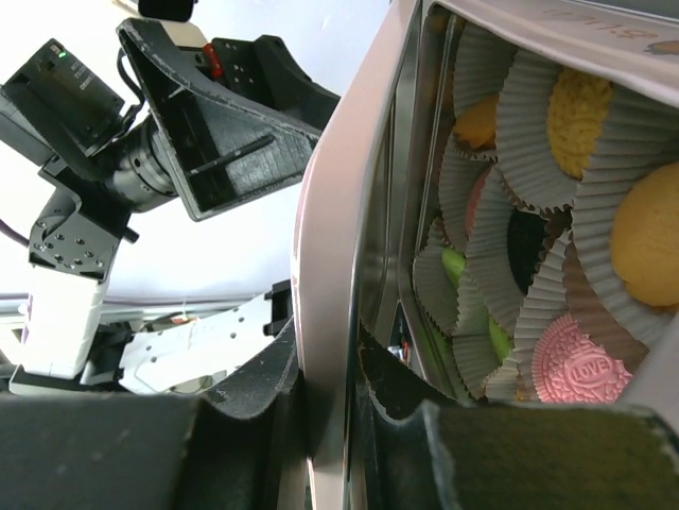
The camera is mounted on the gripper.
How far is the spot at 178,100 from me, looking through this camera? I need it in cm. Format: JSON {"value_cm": 20.9}
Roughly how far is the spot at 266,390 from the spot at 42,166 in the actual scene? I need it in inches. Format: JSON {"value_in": 11.6}
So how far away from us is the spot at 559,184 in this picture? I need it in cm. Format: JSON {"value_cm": 15.2}
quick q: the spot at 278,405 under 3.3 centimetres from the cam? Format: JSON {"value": false}
